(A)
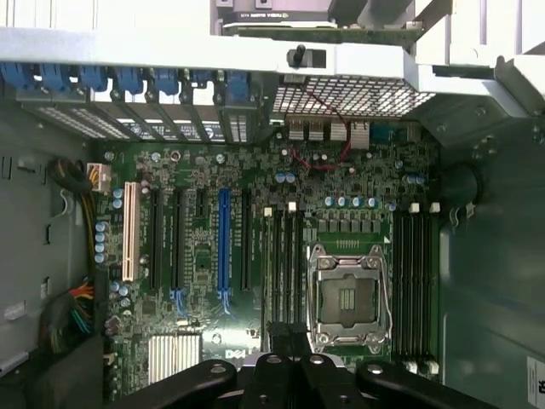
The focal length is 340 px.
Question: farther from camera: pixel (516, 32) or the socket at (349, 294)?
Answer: The socket at (349, 294).

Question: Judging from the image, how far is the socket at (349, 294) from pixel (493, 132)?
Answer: ~17.8 cm.

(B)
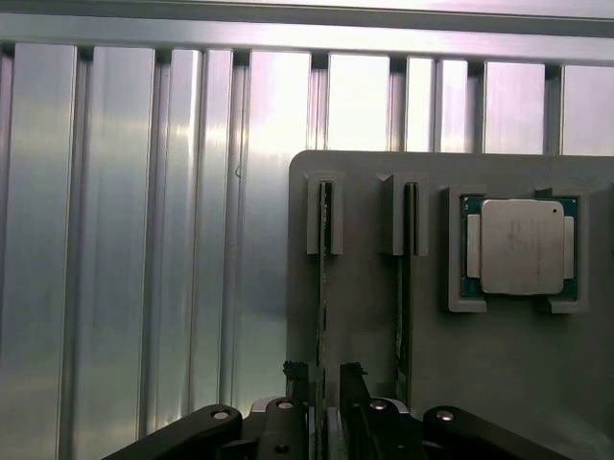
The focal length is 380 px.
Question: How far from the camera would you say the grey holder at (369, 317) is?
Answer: ~18.0 cm.

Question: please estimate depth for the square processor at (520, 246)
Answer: ~16.8 cm.

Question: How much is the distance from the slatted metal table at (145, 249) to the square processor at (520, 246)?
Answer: ~17.8 cm.

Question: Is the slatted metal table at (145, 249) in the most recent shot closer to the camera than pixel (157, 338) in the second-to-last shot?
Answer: Yep.

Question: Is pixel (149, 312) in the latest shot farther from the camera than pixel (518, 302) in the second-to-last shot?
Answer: Nope.

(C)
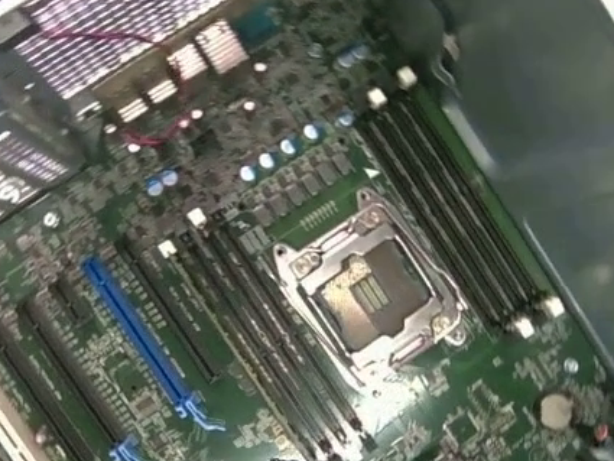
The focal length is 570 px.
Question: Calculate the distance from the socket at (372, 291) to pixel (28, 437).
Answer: ~20.0 cm.

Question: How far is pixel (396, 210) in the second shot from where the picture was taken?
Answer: ~16.0 cm.

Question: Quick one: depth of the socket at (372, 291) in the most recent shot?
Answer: ~31.9 cm.

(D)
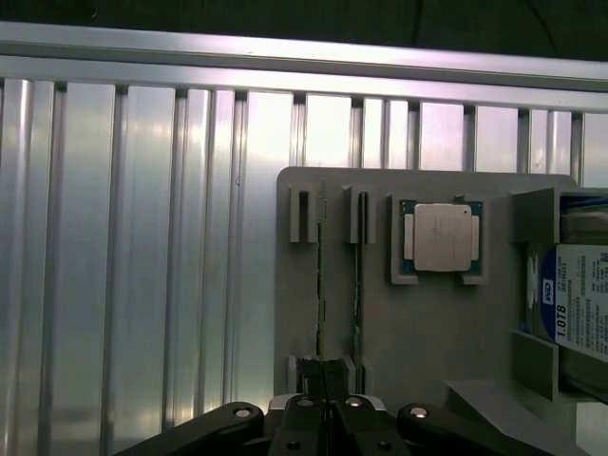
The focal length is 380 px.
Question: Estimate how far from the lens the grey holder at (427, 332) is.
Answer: ~24.9 cm.

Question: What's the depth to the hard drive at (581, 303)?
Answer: ~20.2 cm.

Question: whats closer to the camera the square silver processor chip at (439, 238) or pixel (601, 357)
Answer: Pixel (601, 357).

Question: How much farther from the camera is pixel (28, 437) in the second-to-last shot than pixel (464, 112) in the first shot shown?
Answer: 5.5 cm.

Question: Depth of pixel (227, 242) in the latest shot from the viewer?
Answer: ~25.1 cm.

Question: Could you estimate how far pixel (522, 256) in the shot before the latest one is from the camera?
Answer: ~33.1 cm.

